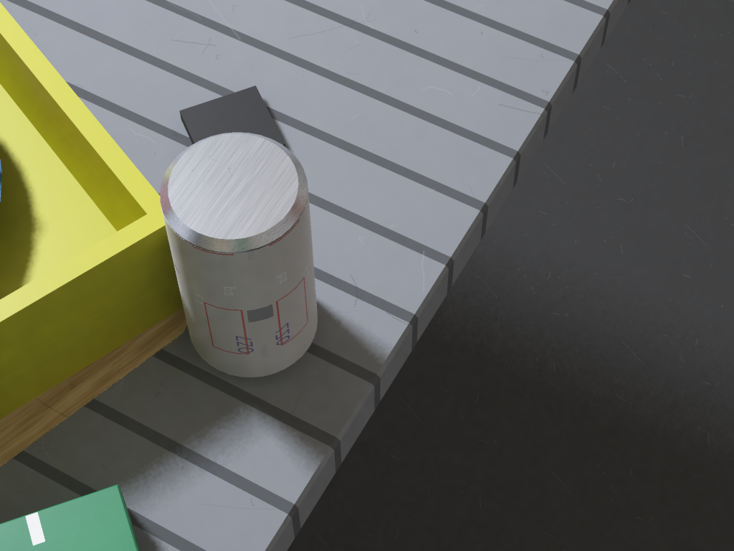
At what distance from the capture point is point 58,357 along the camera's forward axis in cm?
70.6

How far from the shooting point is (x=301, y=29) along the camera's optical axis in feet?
2.786

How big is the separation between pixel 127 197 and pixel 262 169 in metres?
0.094

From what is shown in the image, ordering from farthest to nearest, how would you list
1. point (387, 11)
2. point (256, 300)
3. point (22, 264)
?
point (387, 11) → point (22, 264) → point (256, 300)

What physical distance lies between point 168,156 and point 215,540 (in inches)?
9.06

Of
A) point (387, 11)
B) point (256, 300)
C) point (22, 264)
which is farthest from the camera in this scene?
point (387, 11)

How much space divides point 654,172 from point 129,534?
1345 millimetres

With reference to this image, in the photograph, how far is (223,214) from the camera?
629 millimetres

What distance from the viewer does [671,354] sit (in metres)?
1.732

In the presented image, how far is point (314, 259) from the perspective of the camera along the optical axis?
0.762m

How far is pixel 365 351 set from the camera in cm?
73.1

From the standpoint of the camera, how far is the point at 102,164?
71.2 centimetres

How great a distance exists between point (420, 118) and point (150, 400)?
22.6 centimetres

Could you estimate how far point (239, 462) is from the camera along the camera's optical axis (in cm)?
69.8

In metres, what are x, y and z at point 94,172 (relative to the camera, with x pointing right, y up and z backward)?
(-0.140, 0.053, -0.737)

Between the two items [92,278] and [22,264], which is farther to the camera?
[22,264]

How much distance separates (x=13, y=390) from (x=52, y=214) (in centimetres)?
11.6

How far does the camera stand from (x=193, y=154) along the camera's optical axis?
2.122 feet

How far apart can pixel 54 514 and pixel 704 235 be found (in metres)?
1.311

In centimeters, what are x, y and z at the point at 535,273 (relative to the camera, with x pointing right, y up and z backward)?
(21.1, 0.2, -179.6)

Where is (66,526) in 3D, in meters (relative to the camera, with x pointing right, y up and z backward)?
(-0.137, -0.114, -0.653)

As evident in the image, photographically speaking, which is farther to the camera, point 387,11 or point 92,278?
point 387,11
